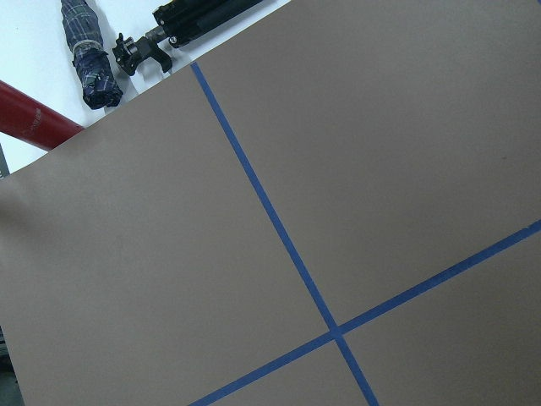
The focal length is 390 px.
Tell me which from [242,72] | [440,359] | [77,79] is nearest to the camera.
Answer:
[440,359]

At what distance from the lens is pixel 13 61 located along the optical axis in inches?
28.65

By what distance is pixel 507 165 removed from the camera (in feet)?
1.419

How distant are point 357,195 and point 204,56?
0.928ft

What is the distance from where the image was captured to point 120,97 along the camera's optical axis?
0.655 m

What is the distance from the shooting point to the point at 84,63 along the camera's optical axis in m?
0.640

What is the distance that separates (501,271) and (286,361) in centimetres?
25.1

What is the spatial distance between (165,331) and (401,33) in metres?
0.468

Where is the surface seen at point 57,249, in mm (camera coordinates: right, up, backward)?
(-289, -59, -532)

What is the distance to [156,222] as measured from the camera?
509mm

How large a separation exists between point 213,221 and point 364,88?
0.249 meters

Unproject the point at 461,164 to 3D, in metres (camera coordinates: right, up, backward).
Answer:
(0.215, 0.046, -0.443)

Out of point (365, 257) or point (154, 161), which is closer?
point (365, 257)

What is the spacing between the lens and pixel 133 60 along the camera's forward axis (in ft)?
2.057

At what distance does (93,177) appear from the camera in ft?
1.775

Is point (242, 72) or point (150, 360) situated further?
point (242, 72)

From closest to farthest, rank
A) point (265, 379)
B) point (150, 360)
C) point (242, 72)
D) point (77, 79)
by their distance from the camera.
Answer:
point (265, 379)
point (150, 360)
point (242, 72)
point (77, 79)

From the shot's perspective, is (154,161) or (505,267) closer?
(505,267)

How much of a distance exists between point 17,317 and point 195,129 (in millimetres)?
349

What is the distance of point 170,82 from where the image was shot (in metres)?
0.542

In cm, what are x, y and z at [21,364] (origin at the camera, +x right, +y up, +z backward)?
(-32.8, -20.9, -51.4)

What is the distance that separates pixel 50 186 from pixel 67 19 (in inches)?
12.39

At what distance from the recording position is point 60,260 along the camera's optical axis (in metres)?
0.529
